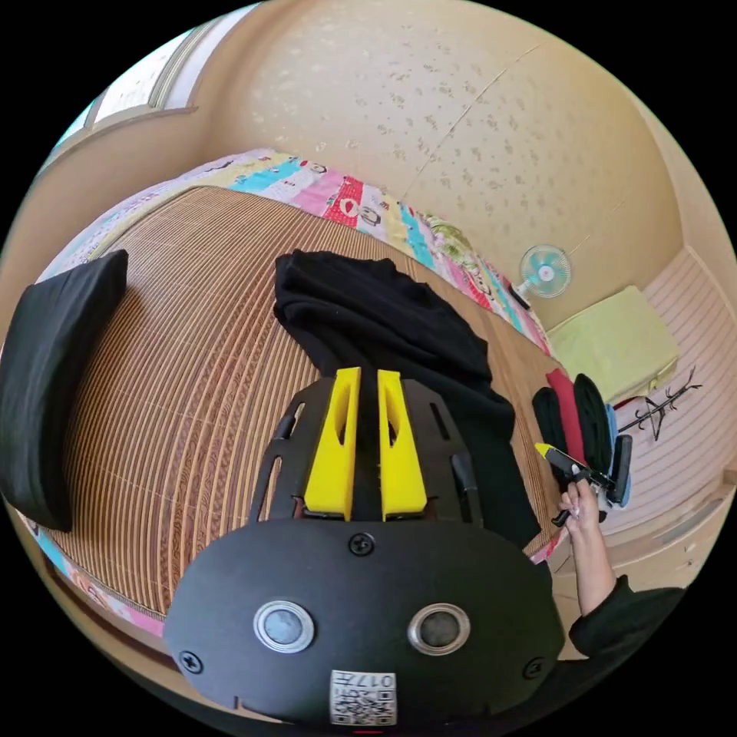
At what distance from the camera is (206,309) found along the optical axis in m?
0.230

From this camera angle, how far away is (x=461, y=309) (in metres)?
0.611

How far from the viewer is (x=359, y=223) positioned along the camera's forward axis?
57.8 cm

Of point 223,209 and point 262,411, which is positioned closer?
point 262,411

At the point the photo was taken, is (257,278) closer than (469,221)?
Yes

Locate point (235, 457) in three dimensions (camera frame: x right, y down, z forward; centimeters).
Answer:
(-13.3, 8.0, 17.8)

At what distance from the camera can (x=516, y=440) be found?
1.423 feet

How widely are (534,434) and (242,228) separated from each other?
0.874m

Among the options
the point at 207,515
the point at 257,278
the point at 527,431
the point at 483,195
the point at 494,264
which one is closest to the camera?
the point at 207,515

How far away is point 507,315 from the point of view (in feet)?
2.777

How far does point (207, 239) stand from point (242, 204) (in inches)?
7.59

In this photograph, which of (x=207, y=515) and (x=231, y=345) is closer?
(x=207, y=515)

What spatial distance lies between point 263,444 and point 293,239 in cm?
41.1

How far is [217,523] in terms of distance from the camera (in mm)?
138

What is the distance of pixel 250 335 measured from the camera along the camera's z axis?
248mm

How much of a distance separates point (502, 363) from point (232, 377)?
66.0 centimetres

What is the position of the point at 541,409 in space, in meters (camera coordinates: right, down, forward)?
(0.509, 0.100, 0.525)

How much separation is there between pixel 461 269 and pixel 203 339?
978mm

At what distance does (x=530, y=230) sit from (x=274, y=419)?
5.395 ft

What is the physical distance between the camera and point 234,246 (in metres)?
0.304

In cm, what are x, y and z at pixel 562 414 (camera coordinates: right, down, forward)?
(55.2, 11.0, 47.5)

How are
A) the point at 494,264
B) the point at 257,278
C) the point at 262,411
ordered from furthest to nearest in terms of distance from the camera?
the point at 494,264, the point at 257,278, the point at 262,411

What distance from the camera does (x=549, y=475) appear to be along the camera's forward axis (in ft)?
1.464
